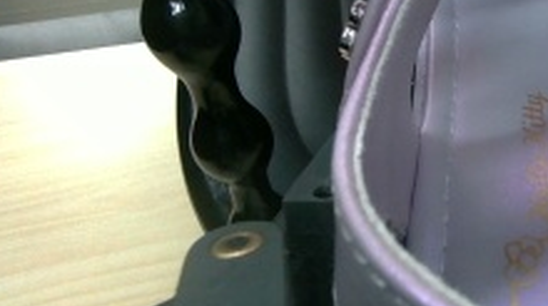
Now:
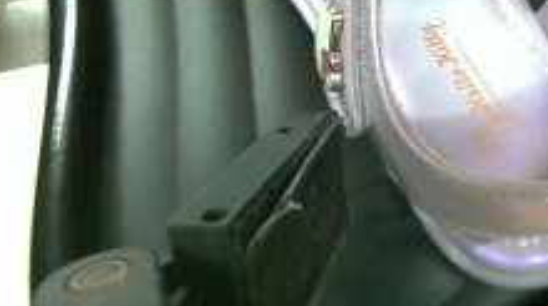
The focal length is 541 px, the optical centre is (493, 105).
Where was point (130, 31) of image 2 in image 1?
out of view
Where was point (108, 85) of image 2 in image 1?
out of view
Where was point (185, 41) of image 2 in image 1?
out of view
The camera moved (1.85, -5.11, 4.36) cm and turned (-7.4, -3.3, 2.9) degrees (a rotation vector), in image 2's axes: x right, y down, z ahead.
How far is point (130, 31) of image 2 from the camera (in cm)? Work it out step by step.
Match in image 1: out of view, so can't triangulate
Depth ≈ 14.7 cm
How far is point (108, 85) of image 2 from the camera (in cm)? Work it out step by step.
Match in image 1: out of view, so can't triangulate
Depth ≈ 14.0 cm
